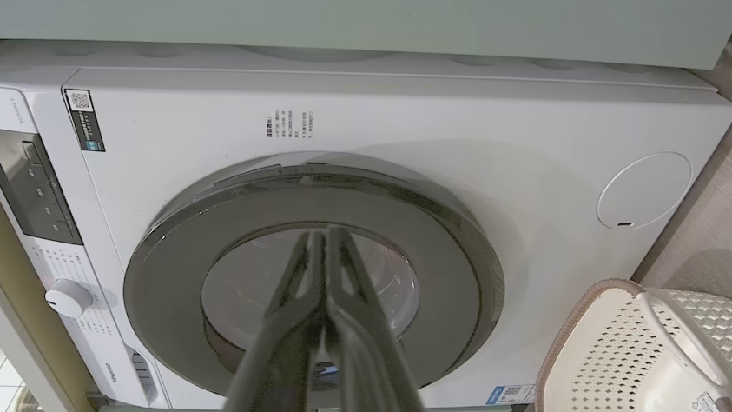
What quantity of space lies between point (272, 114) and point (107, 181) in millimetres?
208

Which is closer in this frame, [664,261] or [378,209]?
[378,209]

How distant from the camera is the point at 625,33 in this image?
1.331 ft

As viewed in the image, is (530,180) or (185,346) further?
(185,346)

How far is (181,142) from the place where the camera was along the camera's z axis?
40.4 centimetres

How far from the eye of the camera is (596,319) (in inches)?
22.25

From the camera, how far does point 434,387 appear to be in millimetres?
752

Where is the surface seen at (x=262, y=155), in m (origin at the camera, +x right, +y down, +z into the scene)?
(-0.105, -0.050, 0.420)

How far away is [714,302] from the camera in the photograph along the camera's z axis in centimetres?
47.3

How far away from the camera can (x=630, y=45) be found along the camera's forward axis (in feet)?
1.36

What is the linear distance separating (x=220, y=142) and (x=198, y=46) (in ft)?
0.35

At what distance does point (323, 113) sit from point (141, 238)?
0.28m

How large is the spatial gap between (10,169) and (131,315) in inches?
8.90

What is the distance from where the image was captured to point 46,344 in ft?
2.01

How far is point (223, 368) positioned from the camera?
24.49 inches

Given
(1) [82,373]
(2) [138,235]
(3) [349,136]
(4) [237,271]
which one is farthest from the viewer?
(1) [82,373]

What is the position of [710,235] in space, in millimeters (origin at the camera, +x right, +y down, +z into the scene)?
(416, 36, 548)

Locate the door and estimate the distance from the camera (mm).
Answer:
[166, 276], 498 mm
